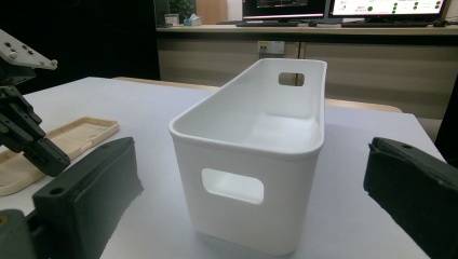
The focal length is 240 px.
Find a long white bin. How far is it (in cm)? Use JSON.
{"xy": [248, 134], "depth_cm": 34.2}
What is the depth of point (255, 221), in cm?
16.2
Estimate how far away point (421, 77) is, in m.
1.265
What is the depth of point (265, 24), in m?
1.672
